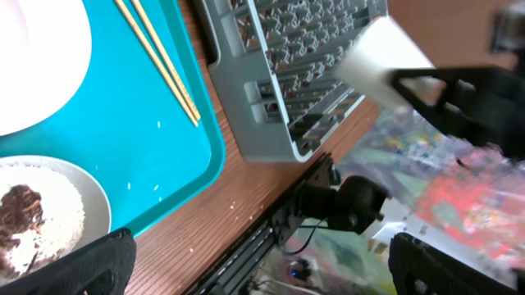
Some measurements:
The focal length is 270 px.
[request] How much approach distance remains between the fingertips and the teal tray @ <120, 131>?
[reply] 19.8 cm
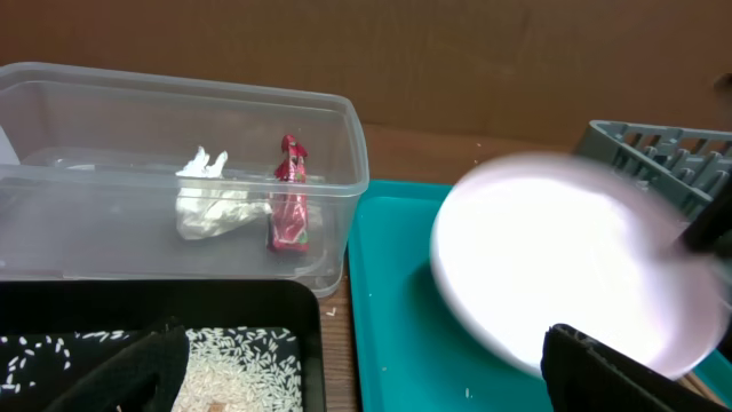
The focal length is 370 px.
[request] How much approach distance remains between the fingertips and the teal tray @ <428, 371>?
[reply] 11.5 cm
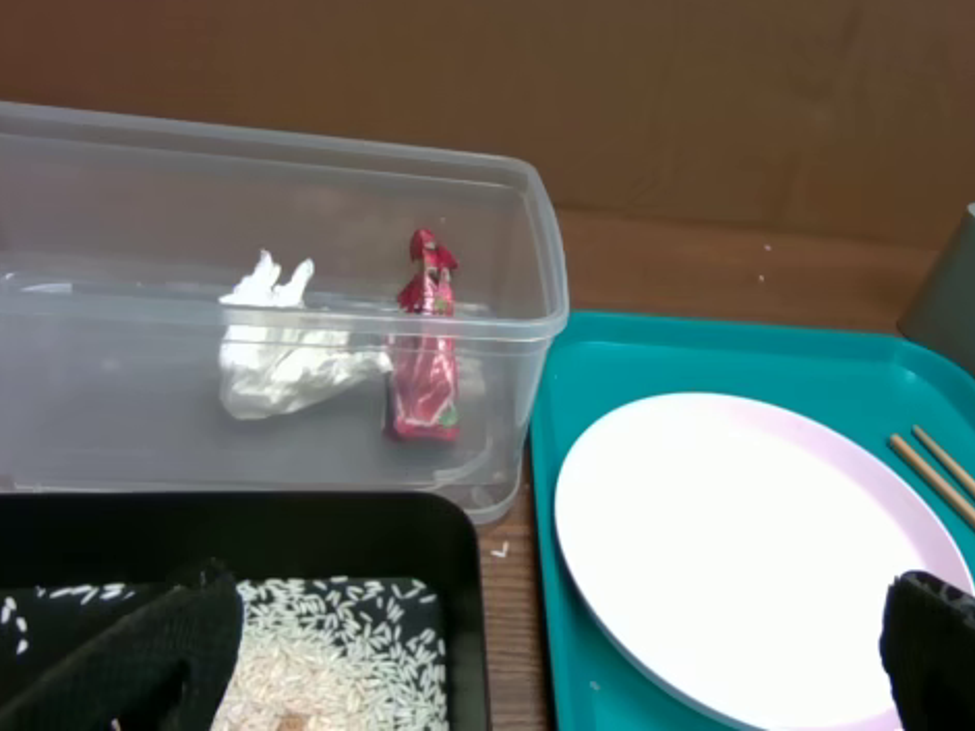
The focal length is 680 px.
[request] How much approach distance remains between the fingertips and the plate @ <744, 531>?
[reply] 17.8 cm
